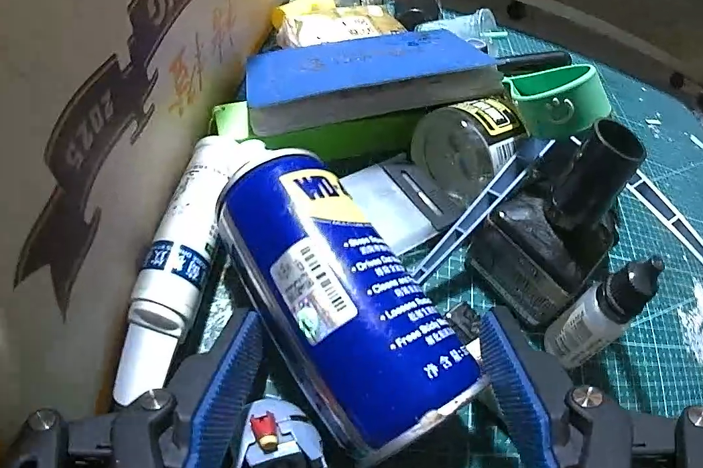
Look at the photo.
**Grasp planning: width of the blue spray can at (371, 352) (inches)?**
1.6

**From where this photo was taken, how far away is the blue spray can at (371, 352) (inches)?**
3.8

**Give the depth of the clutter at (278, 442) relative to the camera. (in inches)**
3.7

